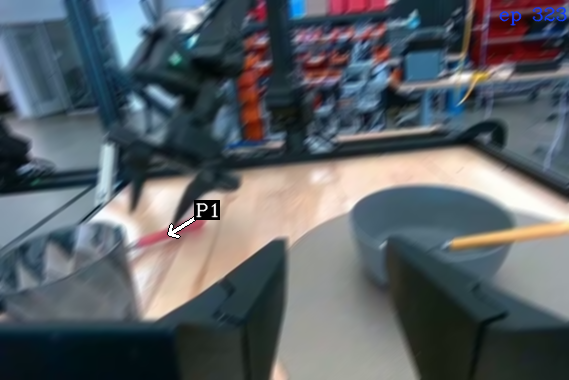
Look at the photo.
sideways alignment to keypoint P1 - 197 mm left
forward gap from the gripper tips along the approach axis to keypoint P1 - 329 mm
